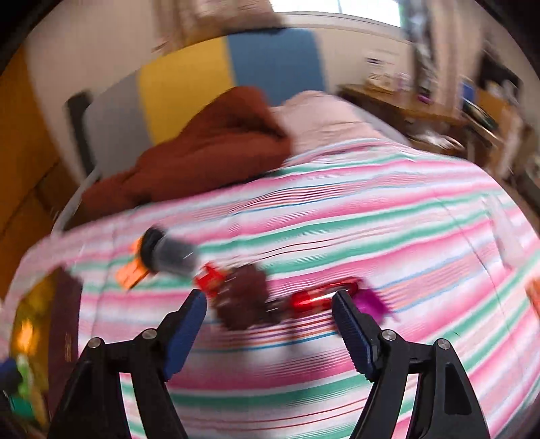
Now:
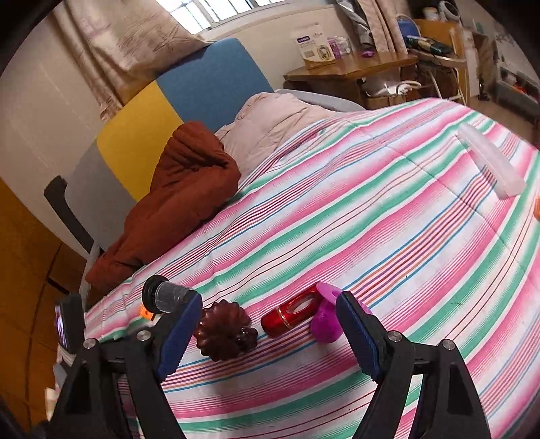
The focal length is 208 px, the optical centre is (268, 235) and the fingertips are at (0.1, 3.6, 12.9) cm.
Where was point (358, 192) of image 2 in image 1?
[396, 213]
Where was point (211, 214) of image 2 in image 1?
[245, 179]
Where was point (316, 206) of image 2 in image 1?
[357, 210]
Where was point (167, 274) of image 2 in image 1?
[177, 220]
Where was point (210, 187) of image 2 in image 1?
[258, 152]
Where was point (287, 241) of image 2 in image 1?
[323, 230]
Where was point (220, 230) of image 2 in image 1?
[252, 197]
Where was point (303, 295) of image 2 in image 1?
[334, 285]
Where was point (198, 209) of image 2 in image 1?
[235, 168]
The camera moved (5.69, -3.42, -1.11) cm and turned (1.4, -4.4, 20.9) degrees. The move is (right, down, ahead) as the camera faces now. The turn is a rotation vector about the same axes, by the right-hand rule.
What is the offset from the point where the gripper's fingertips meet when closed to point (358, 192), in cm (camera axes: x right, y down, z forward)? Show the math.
Same point in image 1: (396, 213)
Lens distortion: too large to triangulate
Estimated depth ≈ 24.8 cm
Right of the camera ≈ 11.7 cm
Down from the camera ≈ -5.6 cm
Offset = (right, down, depth) − fingertips = (11.7, -5.6, 24.8) − (0.1, 3.6, 12.9) = (11.6, -9.2, 11.9) cm
Would closing now pinch that exact spot? no
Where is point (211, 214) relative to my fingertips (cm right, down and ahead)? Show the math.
Same point in image 1: (245, 179)
Lens distortion: small
With the camera's turn undone = (245, 179) rotated by (-1.4, 4.4, -20.9) degrees = (244, 194)
Shift in x = 244 − 211 = 33 px
Pixels from centre = 244 − 268 = -24 px
Depth = (focal length × move right − pixels from centre × move ahead) / shift = (208 × 5.69 − (-24) × (-1.11)) / 33 = (1183.52 − 26.64) / 33 = 1156.88 / 33 = 35.1 cm
Right of the camera ≈ -10.0 cm
Down from the camera ≈ -3.6 cm
Offset = (right, down, depth) − fingertips = (-10.0, -3.6, 35.1) − (0.1, 3.6, 12.9) = (-10.1, -7.2, 22.2) cm
Would closing now pinch that exact spot? no
